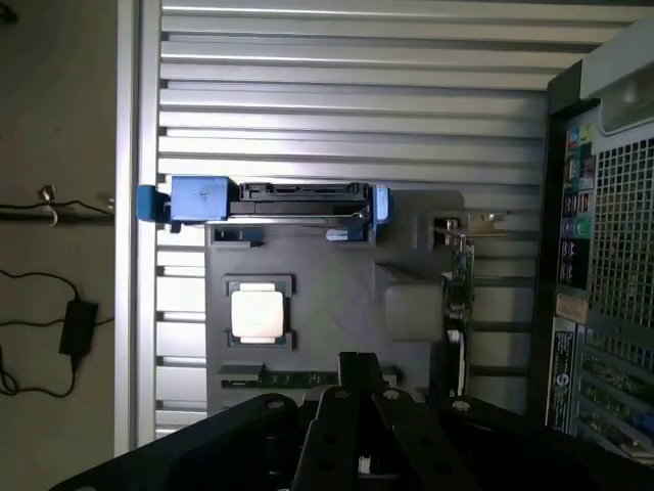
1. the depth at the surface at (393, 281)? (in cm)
20.5 centimeters
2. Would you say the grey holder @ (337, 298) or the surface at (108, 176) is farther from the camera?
The surface at (108, 176)
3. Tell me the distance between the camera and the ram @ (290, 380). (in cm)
33.4 centimeters
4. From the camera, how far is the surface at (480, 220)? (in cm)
21.6 centimeters
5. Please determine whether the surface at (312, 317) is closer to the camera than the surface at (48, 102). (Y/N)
Y
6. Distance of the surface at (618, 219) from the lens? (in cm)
25.5 centimeters
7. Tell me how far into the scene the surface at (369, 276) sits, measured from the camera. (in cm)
33.7 centimeters
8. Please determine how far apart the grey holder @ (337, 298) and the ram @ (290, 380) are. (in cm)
7.8 centimeters
